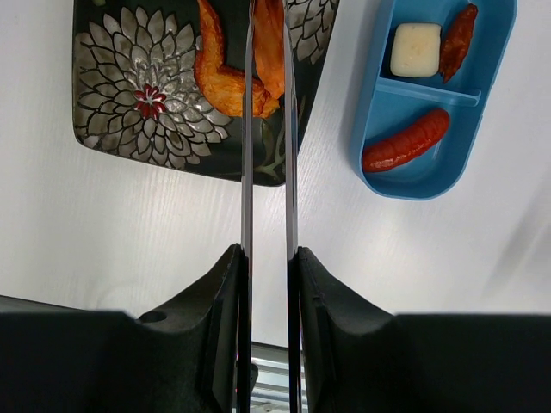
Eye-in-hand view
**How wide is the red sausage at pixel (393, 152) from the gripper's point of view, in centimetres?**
2.7 centimetres

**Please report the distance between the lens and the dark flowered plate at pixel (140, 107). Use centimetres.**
29.1 centimetres

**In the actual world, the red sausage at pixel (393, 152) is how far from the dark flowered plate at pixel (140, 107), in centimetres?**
22.8 centimetres

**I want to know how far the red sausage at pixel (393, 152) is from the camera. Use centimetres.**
30.5 centimetres

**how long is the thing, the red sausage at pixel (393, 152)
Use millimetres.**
89 millimetres

